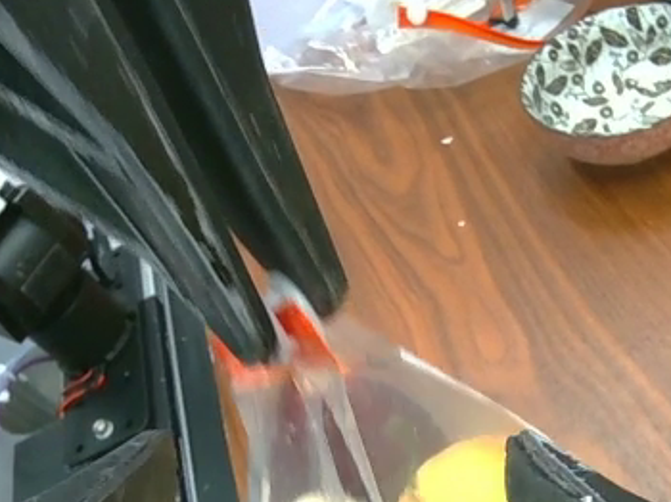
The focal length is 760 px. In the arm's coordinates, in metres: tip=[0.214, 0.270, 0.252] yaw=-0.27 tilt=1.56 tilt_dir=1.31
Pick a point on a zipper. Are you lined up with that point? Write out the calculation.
Zipper: at (301, 336)
Spot straight below the gripper: (336, 445)
Offset right in the picture ≈ 0.006 m, ignoring height (the point only appears left of the landing spot because of the viewpoint)
Offset up in the picture ≈ 0.004 m
Picture right, in the arm's axes = (cos(yaw), sin(yaw)) = (cos(-0.27), sin(-0.27)) = (0.964, -0.267)
Picture up, in the arm's axes = (-sin(yaw), cos(yaw)) = (0.267, 0.964)
Move = offset right × picture right + offset up × picture up = 0.006 × (0.964, -0.267) + 0.004 × (0.267, 0.964) = (0.007, 0.002) m
Goal = tip + move = (0.214, 0.270) + (0.007, 0.002) = (0.221, 0.272) m
Length of the move = √(0.007² + 0.002²) = 0.007 m
Lined up (within 0.02 m)? 0.007 < 0.02, so yes
